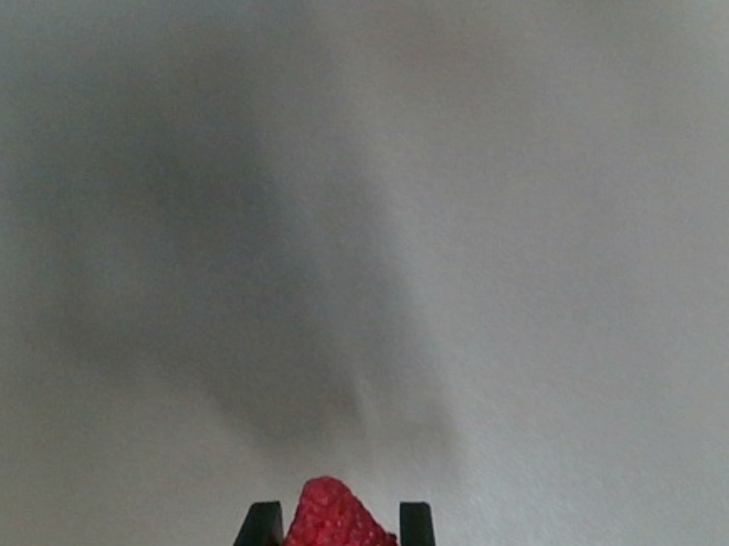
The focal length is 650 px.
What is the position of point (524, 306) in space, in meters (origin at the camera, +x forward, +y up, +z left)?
(0.213, -0.011, -0.053)

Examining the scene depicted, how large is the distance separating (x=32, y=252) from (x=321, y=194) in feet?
0.320

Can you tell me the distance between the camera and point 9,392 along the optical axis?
21.0cm

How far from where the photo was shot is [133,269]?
21.6 cm

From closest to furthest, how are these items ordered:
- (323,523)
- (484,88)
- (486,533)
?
1. (323,523)
2. (486,533)
3. (484,88)

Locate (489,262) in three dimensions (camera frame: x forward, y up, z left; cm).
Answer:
(21.5, 0.3, -4.2)

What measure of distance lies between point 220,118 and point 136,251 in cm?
5.3

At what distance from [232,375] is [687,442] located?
0.493 ft

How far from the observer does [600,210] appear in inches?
8.58

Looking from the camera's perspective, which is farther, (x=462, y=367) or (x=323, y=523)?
(x=462, y=367)

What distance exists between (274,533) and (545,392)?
0.103 metres

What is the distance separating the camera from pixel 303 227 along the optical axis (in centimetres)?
21.8

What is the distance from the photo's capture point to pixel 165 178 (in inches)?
8.71

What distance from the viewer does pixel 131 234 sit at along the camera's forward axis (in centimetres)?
21.8

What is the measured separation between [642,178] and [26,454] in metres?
0.222

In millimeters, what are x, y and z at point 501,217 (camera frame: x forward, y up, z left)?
(218, 18, -46)

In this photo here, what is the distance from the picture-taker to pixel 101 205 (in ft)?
0.721

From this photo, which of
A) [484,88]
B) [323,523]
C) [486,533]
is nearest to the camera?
[323,523]

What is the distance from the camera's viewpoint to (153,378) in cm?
21.1

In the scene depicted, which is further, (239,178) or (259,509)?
(239,178)

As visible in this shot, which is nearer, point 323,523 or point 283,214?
point 323,523

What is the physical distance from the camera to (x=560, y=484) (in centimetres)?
20.4

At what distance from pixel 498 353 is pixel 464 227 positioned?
4.3 cm
